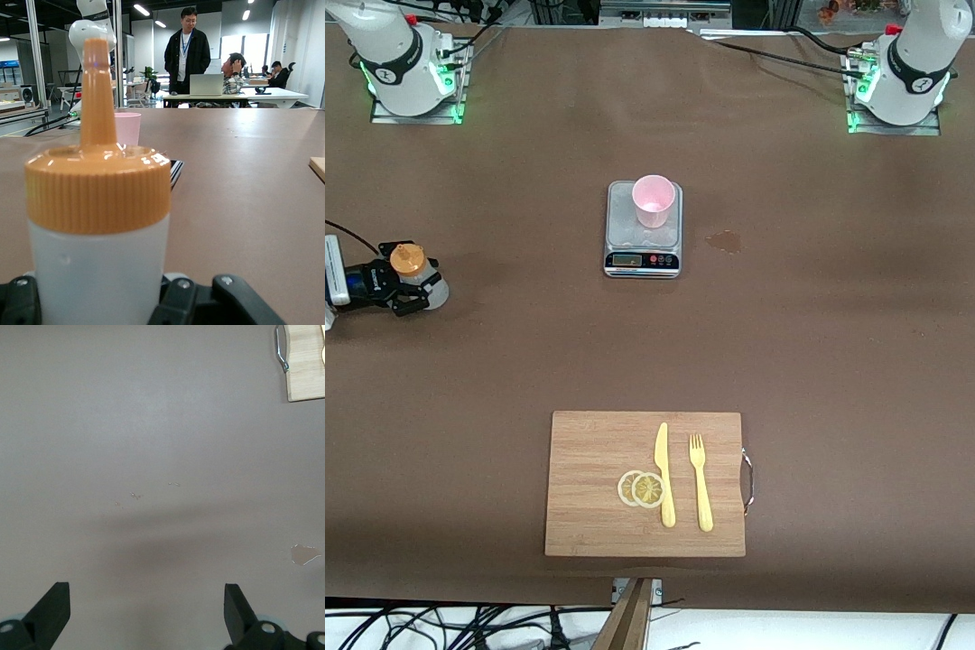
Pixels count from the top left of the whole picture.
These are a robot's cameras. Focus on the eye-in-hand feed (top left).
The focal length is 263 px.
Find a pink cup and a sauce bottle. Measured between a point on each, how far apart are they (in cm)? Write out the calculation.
Pink cup: at (128, 129), depth ≈ 49.4 cm
Sauce bottle: at (99, 223), depth ≈ 8.0 cm
Gap in the image plane ≈ 8.3 cm
Depth gap = 49.4 - 8.0 = 41.4 cm
Distance = √(gap in the image plane² + depth gap²) = √(8.3² + 41.4²) = 42.2 cm
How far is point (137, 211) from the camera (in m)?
0.08
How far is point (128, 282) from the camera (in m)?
0.09
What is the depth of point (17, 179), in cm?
53.8
